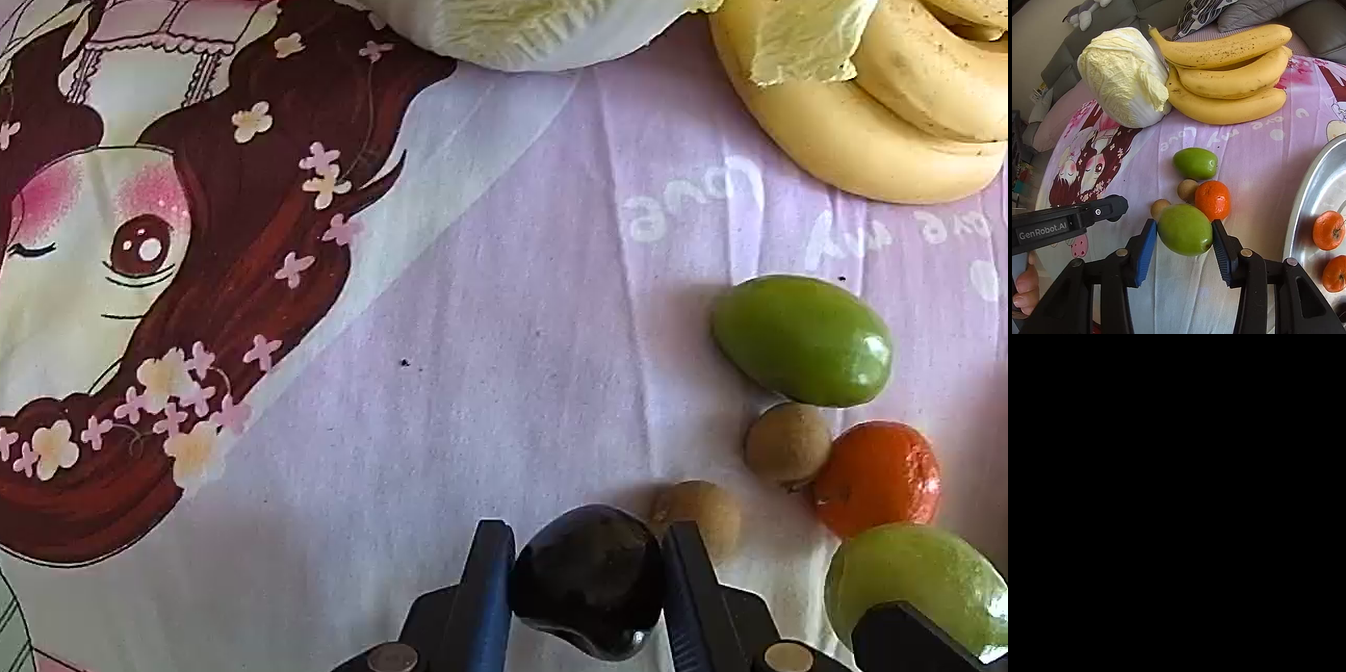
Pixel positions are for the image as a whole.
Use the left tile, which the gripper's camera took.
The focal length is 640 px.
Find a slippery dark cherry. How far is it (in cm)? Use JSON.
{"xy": [590, 581], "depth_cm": 11.0}
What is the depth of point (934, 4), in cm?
16.5
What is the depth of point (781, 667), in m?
0.076
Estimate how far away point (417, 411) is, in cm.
16.8
